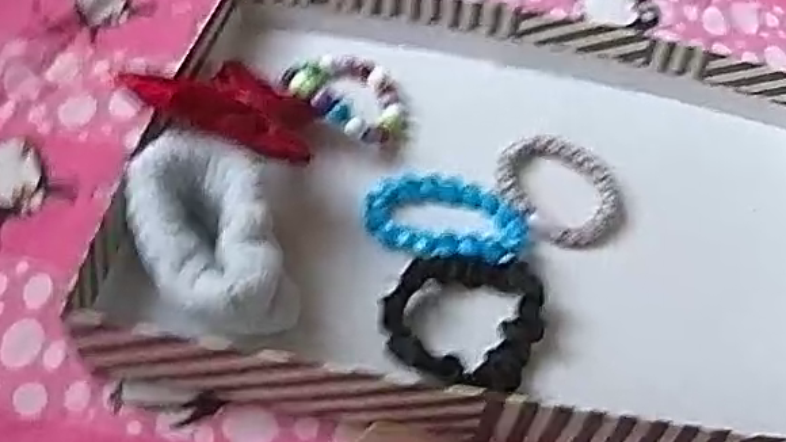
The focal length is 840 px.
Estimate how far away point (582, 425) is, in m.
0.272
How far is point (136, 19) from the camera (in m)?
0.424
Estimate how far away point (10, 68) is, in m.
0.384
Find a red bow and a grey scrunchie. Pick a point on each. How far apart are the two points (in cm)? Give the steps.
Red bow: at (235, 105), depth: about 31.5 cm
Grey scrunchie: at (198, 216), depth: about 30.8 cm
Gap across the image: about 4.6 cm
Depth gap = 31.5 - 30.8 = 0.7 cm
Straight-line distance = sqrt(gap across the image^2 + depth gap^2) = sqrt(4.6^2 + 0.7^2) = 4.7 cm
